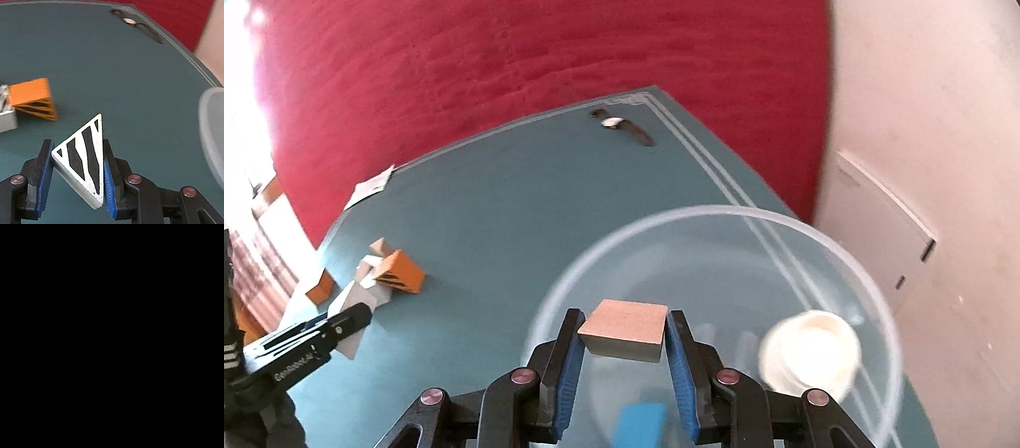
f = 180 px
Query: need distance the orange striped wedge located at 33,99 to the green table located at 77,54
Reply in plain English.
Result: The segment joining the orange striped wedge located at 33,99 and the green table located at 77,54 has a length of 15.6 cm.
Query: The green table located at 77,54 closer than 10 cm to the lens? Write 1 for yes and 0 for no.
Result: 0
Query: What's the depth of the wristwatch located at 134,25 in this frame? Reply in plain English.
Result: The camera depth at the wristwatch located at 134,25 is 44.5 cm.
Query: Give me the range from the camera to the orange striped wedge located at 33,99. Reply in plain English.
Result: Along the camera's viewing axis, the orange striped wedge located at 33,99 is 16.5 cm out.
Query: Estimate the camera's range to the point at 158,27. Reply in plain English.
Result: The distance between the lens and the point at 158,27 is 49.3 cm.
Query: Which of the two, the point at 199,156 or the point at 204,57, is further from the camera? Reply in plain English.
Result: Seen from the camera, of the point at 199,156 and the point at 204,57 the further one is the point at 204,57.
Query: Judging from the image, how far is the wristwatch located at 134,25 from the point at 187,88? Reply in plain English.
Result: The wristwatch located at 134,25 and the point at 187,88 are 23.4 cm apart.
